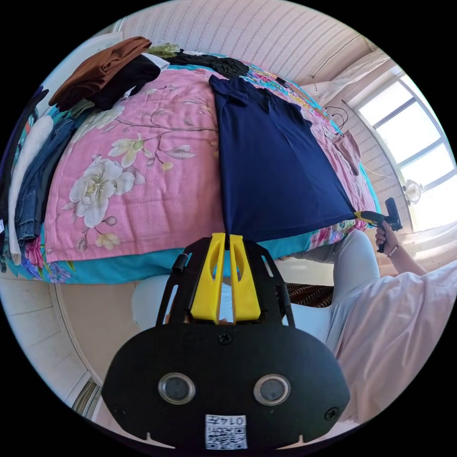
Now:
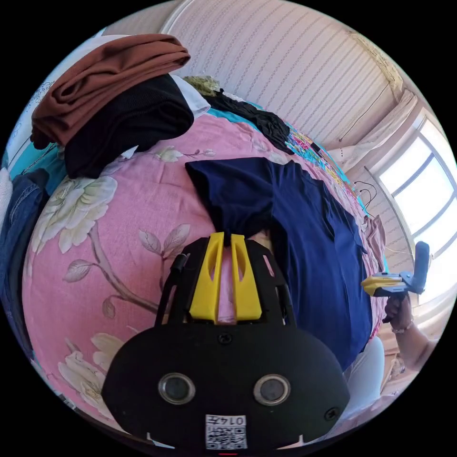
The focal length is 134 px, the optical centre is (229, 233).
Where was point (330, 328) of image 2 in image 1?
[271, 156]
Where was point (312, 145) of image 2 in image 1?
[277, 79]
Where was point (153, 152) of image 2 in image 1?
[140, 92]
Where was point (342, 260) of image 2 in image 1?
[286, 132]
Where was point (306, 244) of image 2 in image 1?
[240, 114]
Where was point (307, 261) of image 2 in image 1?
[239, 118]
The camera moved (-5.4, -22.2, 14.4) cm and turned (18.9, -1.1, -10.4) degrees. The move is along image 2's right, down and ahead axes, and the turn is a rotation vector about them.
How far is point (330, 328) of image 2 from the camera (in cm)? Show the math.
Match in image 1: (271, 156)
Lens distortion: too large to triangulate
Depth ~ 15.5 cm
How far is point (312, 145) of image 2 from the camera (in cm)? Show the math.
Match in image 1: (277, 79)
Lens distortion: too large to triangulate
Depth ~ 83.9 cm
